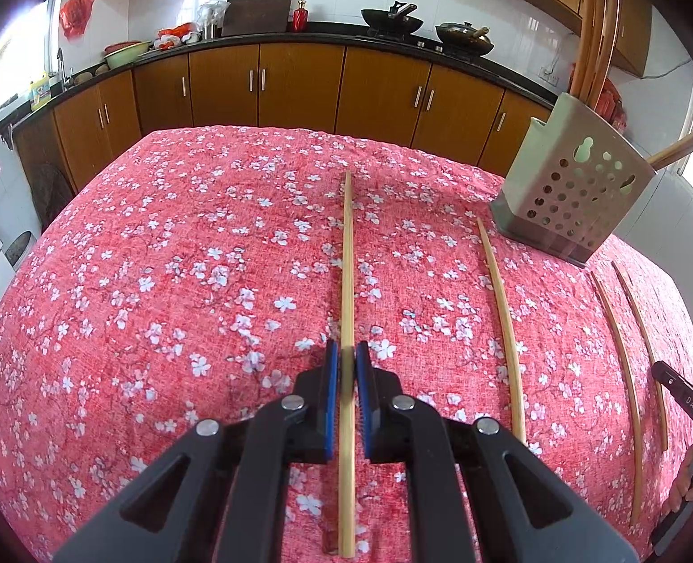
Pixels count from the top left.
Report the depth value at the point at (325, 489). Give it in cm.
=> About 9.0 centimeters from the camera.
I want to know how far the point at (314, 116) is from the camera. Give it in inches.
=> 44.9 inches or so.
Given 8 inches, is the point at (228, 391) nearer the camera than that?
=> Yes
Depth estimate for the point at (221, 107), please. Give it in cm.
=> That's 107.3 centimeters.
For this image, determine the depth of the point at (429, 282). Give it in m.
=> About 0.172 meters from the camera.
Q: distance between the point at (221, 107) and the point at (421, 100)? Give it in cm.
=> 97.2 centimeters
